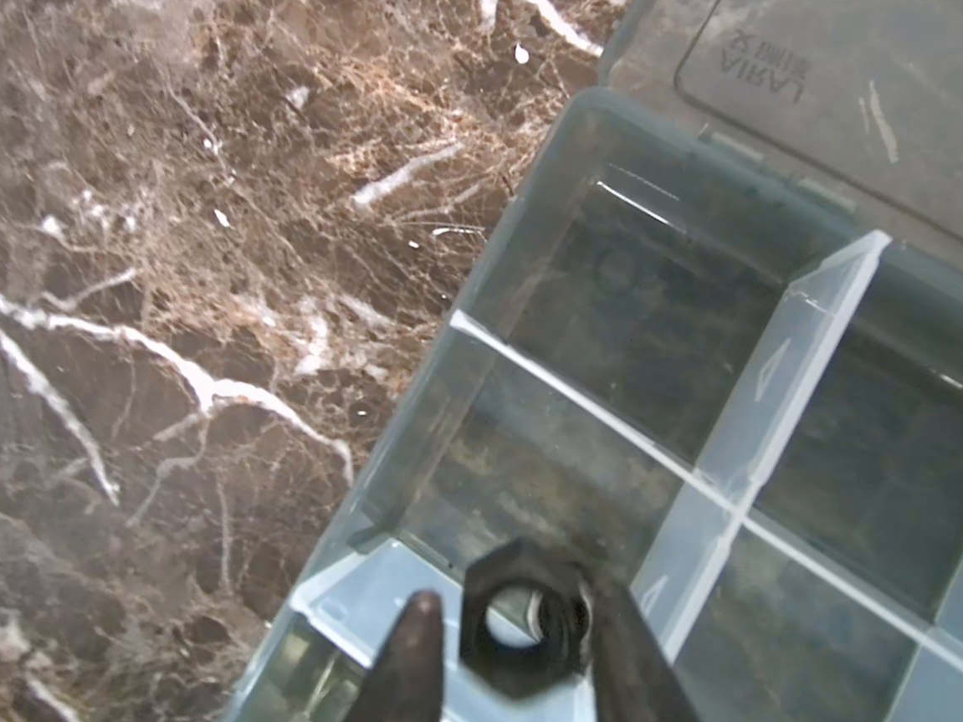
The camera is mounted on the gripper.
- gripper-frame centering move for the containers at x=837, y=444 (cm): right by 9 / down by 2
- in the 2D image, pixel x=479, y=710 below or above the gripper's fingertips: below
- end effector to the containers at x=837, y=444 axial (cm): 7
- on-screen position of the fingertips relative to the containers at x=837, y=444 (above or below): below
